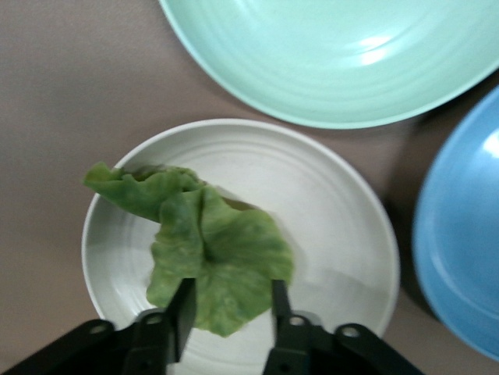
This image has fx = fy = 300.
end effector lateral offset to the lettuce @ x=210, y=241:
1.5 cm to the left.
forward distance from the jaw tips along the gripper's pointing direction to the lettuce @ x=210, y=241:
2.3 cm.
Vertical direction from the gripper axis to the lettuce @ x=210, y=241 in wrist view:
Up.
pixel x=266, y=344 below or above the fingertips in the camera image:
Below.
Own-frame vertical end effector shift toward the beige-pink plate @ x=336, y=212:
Up.
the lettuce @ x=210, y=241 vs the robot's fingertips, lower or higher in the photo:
Higher.
